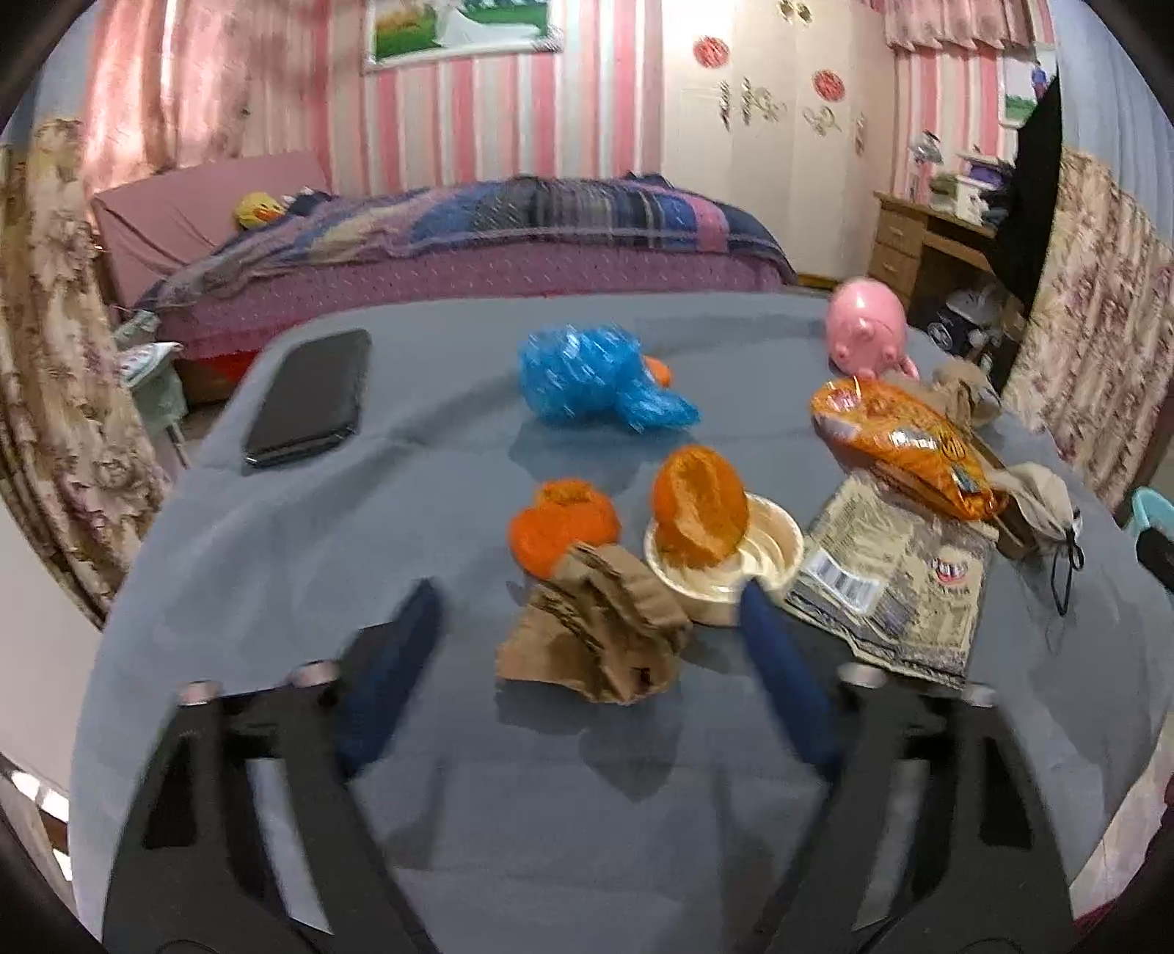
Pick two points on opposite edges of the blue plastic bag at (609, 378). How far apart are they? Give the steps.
True size: about 4.7 cm
Edge pixels: (609, 326), (609, 412)
Apparent size = 412 - 326 = 86 px
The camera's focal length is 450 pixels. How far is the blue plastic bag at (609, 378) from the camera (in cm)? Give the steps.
Depth = focal length * true size / apparent size = 450 * 4.7 / 86 = 24.6 cm
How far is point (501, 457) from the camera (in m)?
0.236
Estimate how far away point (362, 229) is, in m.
1.065
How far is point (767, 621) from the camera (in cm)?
9.6
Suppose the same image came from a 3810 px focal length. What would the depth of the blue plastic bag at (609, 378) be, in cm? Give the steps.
Depth = focal length * true size / apparent size = 3810 * 4.7 / 86 = 208.2 cm
